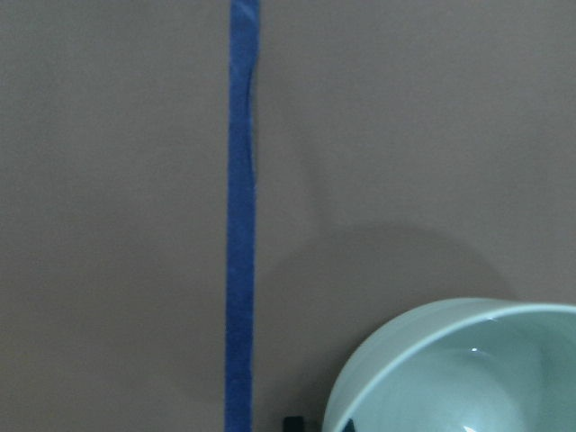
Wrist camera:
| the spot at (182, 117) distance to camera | 0.143 m |
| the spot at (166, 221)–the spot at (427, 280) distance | 0.096 m |
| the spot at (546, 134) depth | 0.151 m |
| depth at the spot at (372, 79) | 0.145 m |
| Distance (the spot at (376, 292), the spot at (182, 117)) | 0.093 m |
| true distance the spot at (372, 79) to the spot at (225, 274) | 0.086 m |
